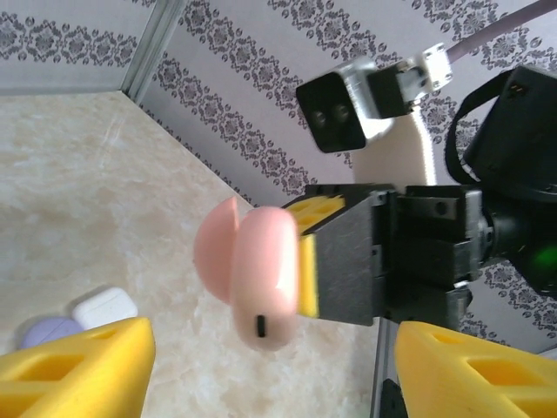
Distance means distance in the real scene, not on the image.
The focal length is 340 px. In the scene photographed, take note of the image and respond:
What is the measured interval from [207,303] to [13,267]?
0.215 m

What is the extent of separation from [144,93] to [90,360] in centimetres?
80.5

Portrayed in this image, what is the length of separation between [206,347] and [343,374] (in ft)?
0.732

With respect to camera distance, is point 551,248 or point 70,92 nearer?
point 551,248

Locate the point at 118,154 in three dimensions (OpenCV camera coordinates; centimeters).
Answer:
(-25.3, -9.4, 56.1)

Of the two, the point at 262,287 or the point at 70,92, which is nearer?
the point at 262,287

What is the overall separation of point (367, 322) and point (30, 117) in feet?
1.837

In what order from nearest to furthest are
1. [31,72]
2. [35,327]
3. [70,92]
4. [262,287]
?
1. [262,287]
2. [35,327]
3. [31,72]
4. [70,92]

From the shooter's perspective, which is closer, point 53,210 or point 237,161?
point 53,210

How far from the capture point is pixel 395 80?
0.153 m

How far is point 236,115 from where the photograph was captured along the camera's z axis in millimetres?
717

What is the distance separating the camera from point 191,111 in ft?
2.458

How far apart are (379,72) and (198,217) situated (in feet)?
1.481

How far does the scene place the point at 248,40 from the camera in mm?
658

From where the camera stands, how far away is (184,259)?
0.481 meters

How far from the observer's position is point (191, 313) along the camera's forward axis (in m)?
0.422

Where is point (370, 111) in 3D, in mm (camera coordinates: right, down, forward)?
(47, -48, 164)

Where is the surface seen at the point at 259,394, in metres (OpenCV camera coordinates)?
(-0.015, 0.213, 0.398)

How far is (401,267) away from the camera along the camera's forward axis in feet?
0.535

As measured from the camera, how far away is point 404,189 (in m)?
0.178

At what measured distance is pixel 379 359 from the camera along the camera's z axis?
0.576 m

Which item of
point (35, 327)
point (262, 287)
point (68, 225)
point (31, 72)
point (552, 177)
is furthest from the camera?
point (31, 72)

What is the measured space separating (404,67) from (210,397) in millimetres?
356
